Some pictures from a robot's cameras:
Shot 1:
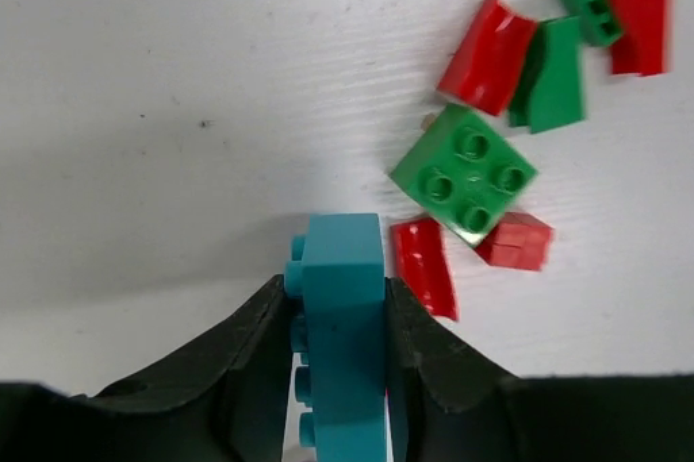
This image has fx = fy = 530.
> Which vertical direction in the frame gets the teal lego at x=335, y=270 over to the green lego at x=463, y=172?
up
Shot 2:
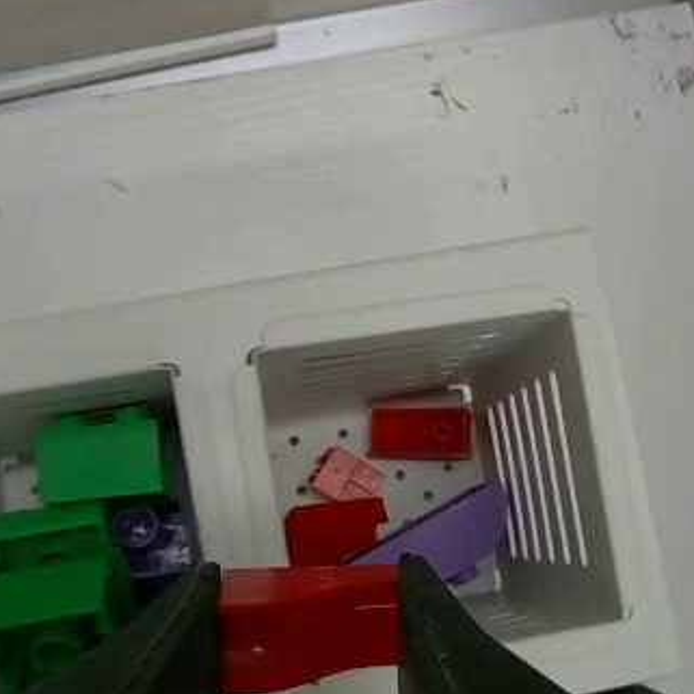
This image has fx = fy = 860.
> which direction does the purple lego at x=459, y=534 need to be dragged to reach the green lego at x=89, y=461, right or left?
left
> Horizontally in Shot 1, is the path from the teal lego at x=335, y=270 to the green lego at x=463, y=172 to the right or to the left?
right
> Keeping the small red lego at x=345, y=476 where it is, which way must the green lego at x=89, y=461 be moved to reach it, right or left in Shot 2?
right
